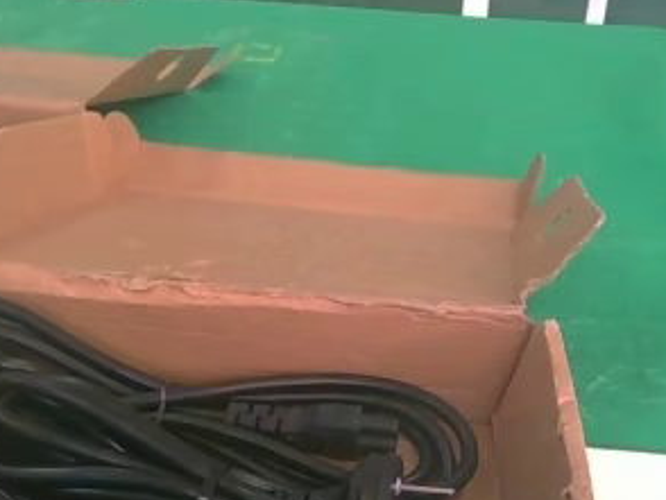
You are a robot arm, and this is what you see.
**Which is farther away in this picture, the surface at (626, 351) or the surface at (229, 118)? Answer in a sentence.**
That's the surface at (229, 118).

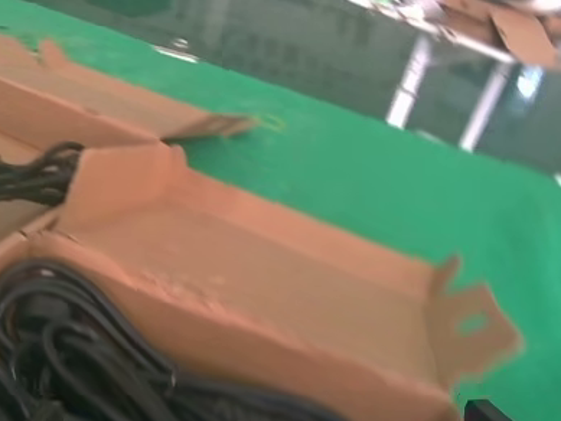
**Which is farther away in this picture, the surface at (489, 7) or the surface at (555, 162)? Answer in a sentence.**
That's the surface at (555, 162).

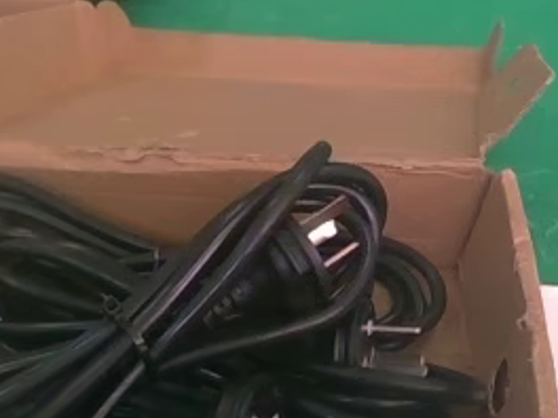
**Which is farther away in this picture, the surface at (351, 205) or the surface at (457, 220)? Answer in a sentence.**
That's the surface at (457, 220).

